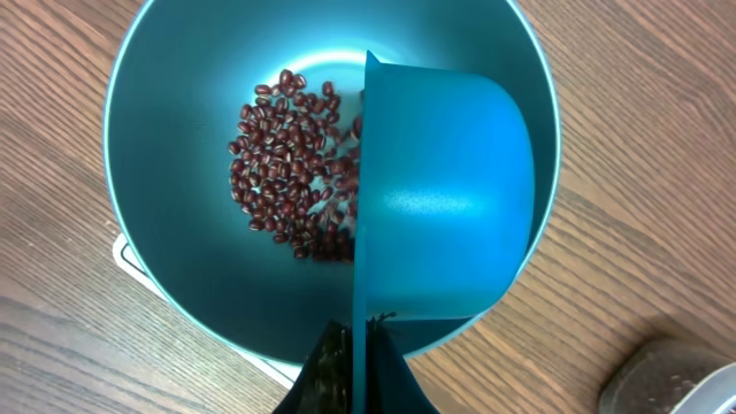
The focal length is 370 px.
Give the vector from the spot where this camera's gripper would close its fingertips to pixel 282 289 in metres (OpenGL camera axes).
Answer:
(-0.040, -0.007, -0.089)

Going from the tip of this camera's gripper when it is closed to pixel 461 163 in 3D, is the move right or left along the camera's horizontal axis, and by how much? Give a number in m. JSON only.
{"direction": "right", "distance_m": 0.026}

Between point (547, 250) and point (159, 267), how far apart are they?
0.755 feet

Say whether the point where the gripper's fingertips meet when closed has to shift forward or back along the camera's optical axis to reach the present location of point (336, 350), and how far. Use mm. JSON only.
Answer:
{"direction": "back", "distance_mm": 20}

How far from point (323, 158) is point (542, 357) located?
0.685 ft

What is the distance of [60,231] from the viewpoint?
23.7 cm

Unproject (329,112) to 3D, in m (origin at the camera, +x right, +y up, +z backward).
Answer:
(-0.018, 0.048, -0.192)

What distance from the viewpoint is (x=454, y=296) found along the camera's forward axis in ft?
0.349

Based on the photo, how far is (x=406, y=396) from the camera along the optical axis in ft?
0.192

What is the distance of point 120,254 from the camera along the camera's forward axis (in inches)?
8.89

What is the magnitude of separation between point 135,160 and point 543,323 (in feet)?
0.860

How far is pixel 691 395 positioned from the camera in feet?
0.650

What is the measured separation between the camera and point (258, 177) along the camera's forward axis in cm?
19.3

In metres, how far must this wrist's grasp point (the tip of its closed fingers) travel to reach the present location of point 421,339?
0.060

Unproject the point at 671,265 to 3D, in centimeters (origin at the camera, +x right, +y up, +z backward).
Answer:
(21.3, -4.2, -25.6)

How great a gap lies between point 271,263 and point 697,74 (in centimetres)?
29.1

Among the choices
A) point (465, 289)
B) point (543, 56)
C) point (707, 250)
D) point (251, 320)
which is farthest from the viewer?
point (707, 250)

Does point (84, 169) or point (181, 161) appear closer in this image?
point (181, 161)

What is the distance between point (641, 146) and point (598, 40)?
75 millimetres

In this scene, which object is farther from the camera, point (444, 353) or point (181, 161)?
point (444, 353)

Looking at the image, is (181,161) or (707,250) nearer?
(181,161)

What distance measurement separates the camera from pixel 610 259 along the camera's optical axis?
0.832 ft

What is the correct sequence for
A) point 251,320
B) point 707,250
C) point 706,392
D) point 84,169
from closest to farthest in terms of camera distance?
point 251,320, point 706,392, point 84,169, point 707,250

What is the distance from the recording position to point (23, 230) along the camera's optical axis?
0.236 meters

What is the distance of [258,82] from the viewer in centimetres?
18.8

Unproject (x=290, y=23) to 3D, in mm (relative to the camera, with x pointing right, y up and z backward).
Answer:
(-35, 86, -176)

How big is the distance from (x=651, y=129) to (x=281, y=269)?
0.824 feet
